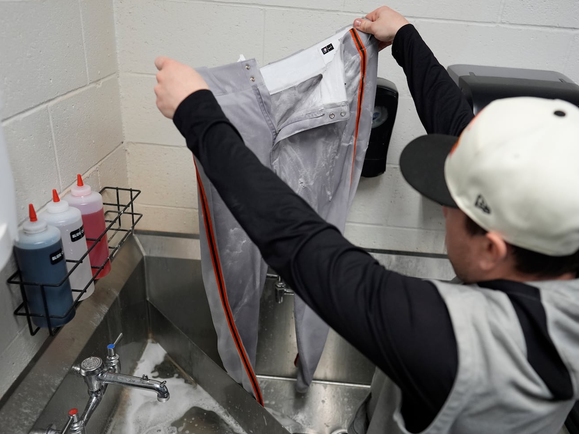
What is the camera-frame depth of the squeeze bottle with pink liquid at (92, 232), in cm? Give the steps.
Edge pixels: (77, 177), (110, 268)
Actual size across the line of sight ≈ 21.1 cm
Size in the image = √((110 − 77)² + (268 − 177)²) = 97 px
Focal length ≈ 460 px
Distance = focal length × actual size ÷ size in the image = 460 × 21.1 ÷ 97 = 100.1 cm
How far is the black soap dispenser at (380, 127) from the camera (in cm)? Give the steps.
Edge pixels: (388, 80), (372, 177)
Actual size across the line of sight ≈ 26.2 cm
Size in the image = √((388 − 372)² + (177 − 80)²) = 98 px
Distance = focal length × actual size ÷ size in the image = 460 × 26.2 ÷ 98 = 123.0 cm
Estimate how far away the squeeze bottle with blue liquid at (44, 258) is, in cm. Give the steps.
Edge pixels: (30, 203), (54, 328)
Actual size across the line of sight ≈ 22.5 cm
Size in the image = √((54 − 30)² + (328 − 203)²) = 127 px
Distance = focal length × actual size ÷ size in the image = 460 × 22.5 ÷ 127 = 81.5 cm
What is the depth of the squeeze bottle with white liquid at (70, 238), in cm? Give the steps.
Edge pixels: (52, 192), (93, 292)
Actual size across the line of sight ≈ 21.0 cm
Size in the image = √((93 − 52)² + (292 − 192)²) = 108 px
Distance = focal length × actual size ÷ size in the image = 460 × 21.0 ÷ 108 = 89.4 cm
